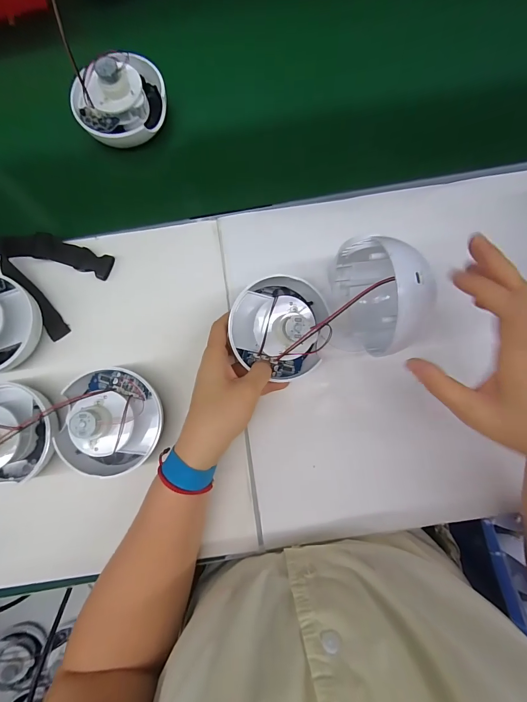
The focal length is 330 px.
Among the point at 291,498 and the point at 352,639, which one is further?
the point at 291,498

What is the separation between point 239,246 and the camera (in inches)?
15.39

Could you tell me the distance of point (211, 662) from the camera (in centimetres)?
19.8

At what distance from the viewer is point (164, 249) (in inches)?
15.29

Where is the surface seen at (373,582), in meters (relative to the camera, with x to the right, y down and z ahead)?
(0.081, 0.170, 0.239)

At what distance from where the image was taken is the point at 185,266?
0.391m

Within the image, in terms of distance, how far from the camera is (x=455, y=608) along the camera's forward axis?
21.8 centimetres

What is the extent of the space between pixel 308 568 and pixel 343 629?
58 mm

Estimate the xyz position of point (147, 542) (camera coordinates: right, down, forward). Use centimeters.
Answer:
(-10.1, 16.8, 28.5)

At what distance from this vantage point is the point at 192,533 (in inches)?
11.61

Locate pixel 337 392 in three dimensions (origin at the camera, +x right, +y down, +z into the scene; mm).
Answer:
(87, 50, 385)

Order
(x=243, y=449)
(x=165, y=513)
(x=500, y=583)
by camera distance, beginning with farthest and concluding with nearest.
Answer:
(x=500, y=583) → (x=243, y=449) → (x=165, y=513)

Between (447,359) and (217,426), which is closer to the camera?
(217,426)

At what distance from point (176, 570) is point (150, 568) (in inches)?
0.87

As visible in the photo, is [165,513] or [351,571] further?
[165,513]

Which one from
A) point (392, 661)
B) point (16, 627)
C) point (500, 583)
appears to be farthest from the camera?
point (16, 627)

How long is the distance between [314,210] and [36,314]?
1.120 feet

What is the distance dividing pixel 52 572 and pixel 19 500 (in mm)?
96

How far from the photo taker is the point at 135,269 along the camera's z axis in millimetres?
390

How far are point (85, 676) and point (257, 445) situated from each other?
0.772 ft

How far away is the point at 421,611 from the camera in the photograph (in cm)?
21.2

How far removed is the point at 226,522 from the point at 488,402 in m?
0.278

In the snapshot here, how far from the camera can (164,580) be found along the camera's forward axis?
0.932 ft
